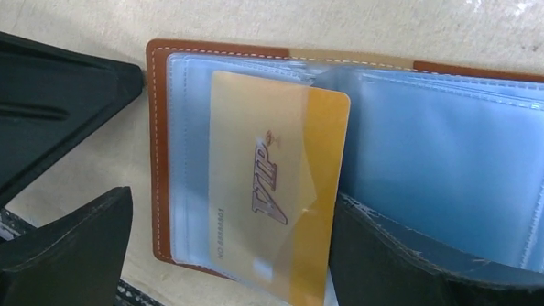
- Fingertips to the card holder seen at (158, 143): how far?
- 0.042 metres
